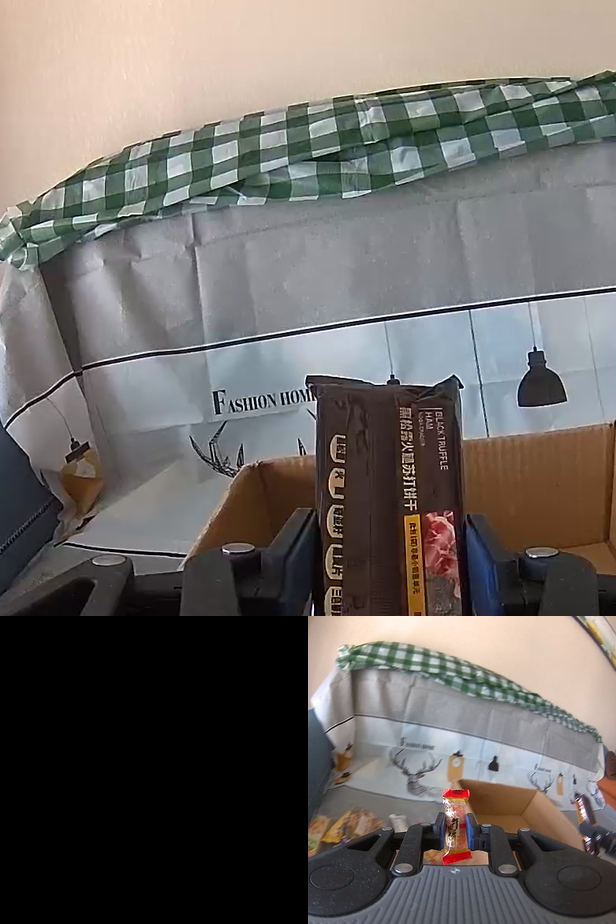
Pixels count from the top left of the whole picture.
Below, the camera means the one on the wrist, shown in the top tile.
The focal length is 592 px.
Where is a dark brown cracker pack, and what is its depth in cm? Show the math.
Pixel: (389, 529)
Edge pixels: (321, 530), (463, 525)
Size in the image = sqrt((463 - 321)^2 + (530 - 525)^2) = 142 px
Physical size: about 3.2 cm
Distance = focal length * physical size / size in the image = 592 * 3.2 / 142 = 13.3 cm
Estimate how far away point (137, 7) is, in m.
0.757
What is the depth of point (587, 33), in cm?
71.7
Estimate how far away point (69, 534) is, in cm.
61.9
